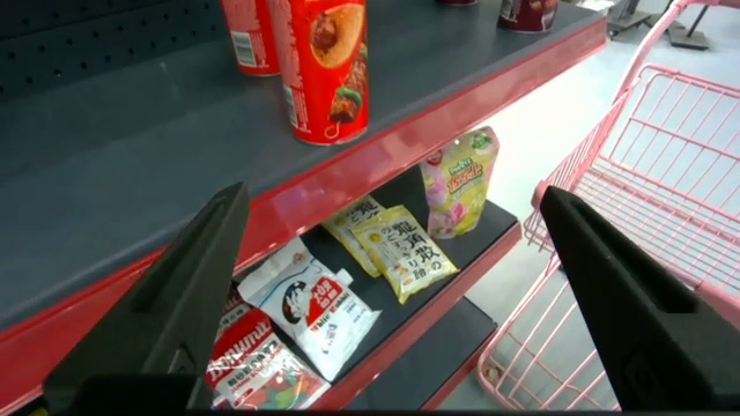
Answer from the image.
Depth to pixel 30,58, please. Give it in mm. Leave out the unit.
369

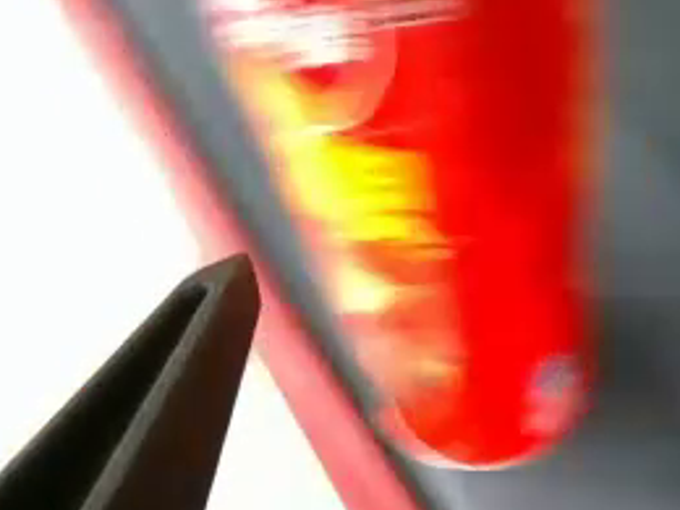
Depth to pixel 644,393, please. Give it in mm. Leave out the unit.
244

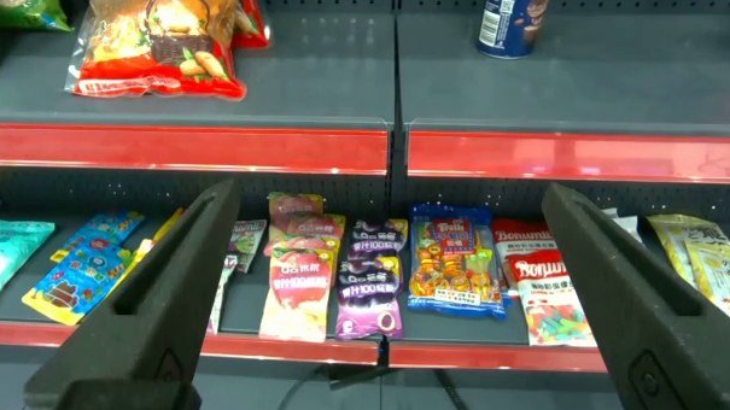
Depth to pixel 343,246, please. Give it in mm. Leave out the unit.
753

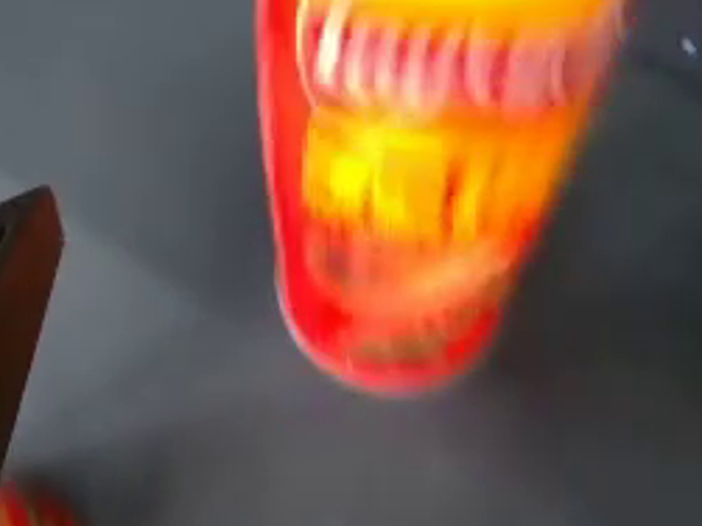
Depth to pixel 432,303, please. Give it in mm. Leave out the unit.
195

